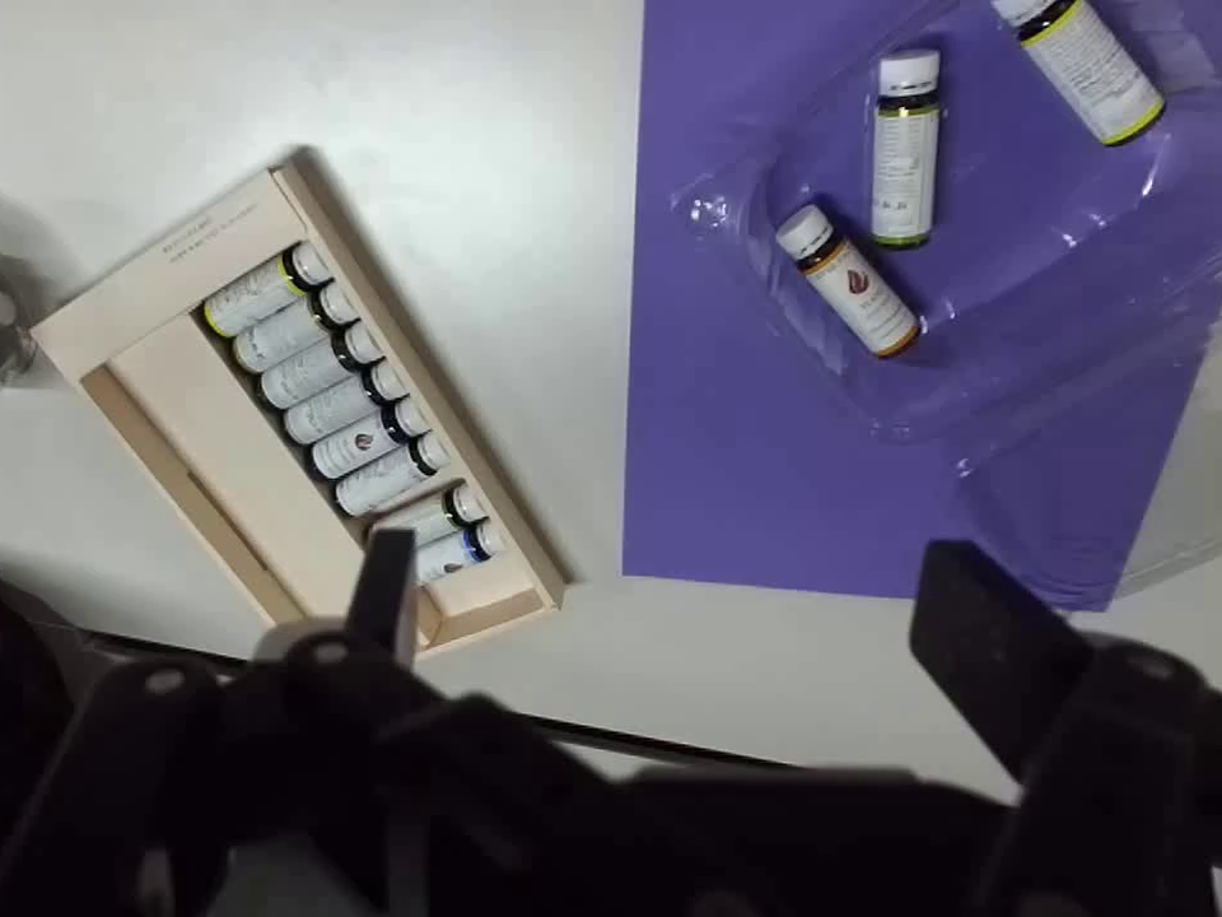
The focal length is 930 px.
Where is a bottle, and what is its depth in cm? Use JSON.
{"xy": [833, 265], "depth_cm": 41.2}
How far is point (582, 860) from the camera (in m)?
0.07
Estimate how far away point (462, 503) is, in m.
0.52
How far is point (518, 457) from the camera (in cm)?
52.4
